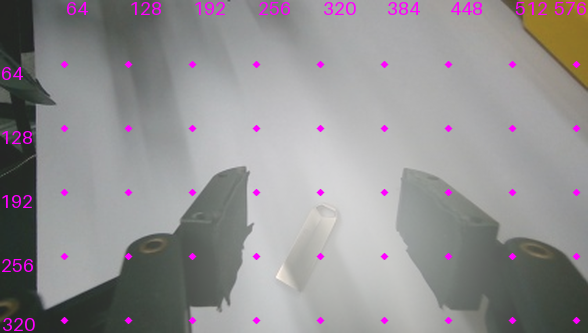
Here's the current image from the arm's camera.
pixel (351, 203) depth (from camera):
0.139 metres.
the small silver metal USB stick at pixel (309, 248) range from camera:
0.130 metres.
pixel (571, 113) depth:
0.143 metres.
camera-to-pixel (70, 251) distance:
0.146 metres.
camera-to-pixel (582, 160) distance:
0.133 metres.
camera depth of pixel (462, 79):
0.158 metres.
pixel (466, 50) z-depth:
0.166 metres.
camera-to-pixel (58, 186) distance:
0.162 metres.
